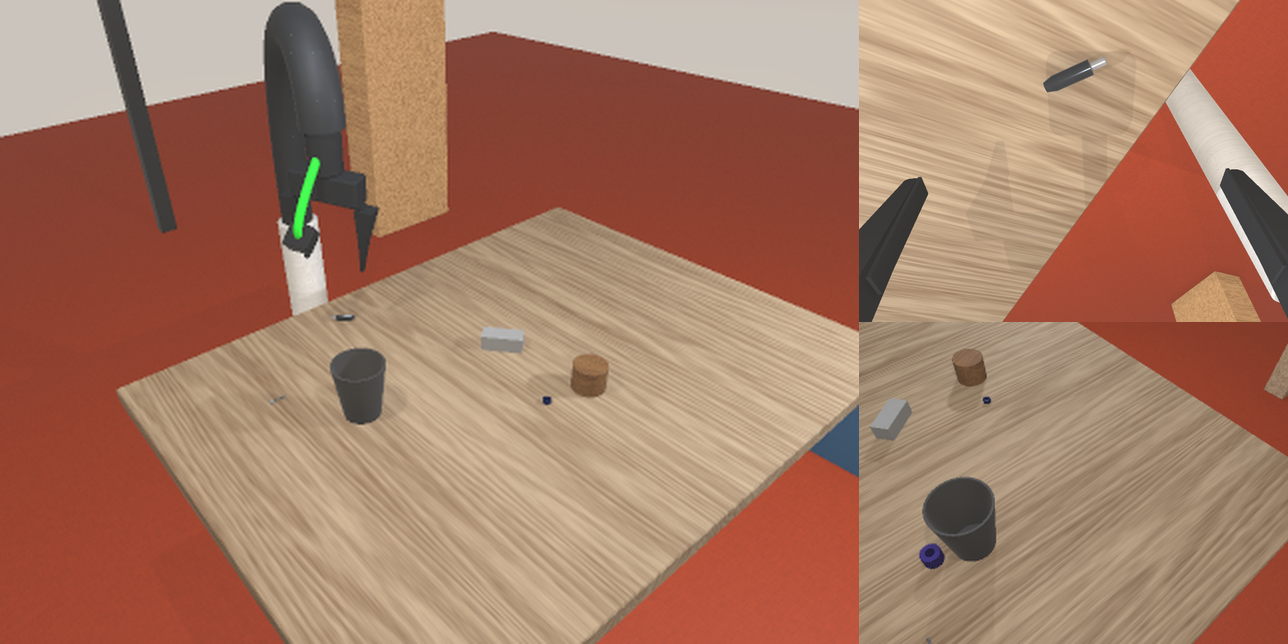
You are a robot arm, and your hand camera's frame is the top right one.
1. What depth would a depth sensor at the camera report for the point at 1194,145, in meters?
0.637
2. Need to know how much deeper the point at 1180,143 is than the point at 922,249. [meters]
0.881
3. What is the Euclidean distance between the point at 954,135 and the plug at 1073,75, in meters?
0.105
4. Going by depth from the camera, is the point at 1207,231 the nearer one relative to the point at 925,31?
no
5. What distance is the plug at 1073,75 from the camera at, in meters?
0.215
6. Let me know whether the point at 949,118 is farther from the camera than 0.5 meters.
no
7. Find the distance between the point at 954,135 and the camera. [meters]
0.252
